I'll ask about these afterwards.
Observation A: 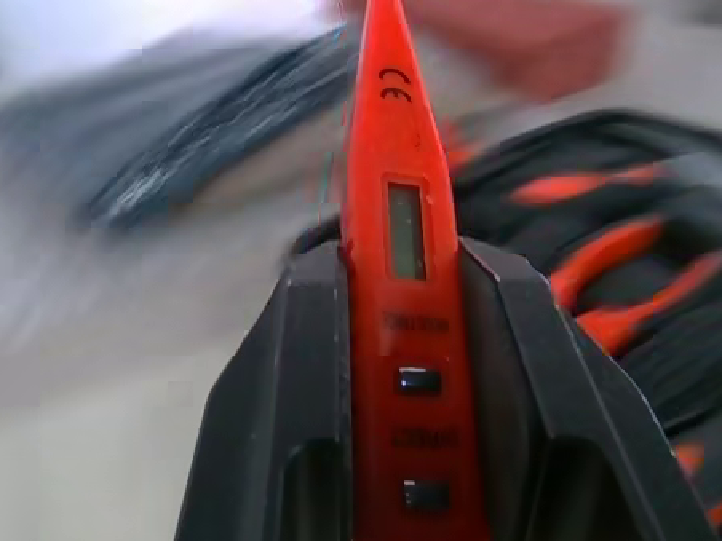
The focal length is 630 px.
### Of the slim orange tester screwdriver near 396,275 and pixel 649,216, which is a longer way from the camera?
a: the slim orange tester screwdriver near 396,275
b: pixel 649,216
b: pixel 649,216

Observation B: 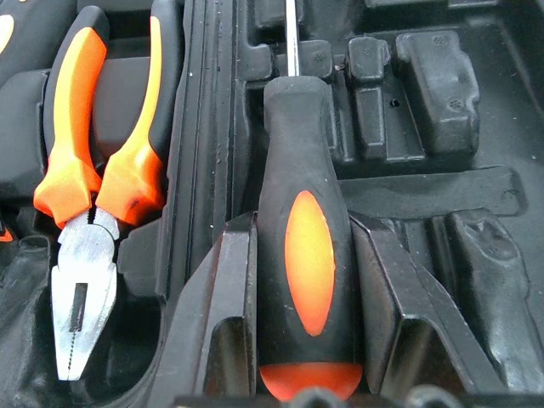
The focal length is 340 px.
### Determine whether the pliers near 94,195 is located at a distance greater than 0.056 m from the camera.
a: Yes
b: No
a: Yes

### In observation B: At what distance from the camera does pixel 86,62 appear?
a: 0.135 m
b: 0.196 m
a: 0.135 m

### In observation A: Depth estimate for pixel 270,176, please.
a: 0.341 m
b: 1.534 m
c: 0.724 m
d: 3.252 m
a: 0.341 m

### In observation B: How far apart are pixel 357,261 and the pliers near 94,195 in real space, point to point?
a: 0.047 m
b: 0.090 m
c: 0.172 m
b: 0.090 m

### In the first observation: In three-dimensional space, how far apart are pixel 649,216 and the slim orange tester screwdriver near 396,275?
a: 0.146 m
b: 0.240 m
b: 0.240 m

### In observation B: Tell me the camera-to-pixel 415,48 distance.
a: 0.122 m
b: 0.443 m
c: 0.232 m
a: 0.122 m

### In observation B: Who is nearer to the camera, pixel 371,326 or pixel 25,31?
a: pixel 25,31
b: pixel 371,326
b: pixel 371,326

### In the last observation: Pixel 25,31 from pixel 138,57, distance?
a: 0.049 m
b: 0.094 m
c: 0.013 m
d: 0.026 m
a: 0.049 m

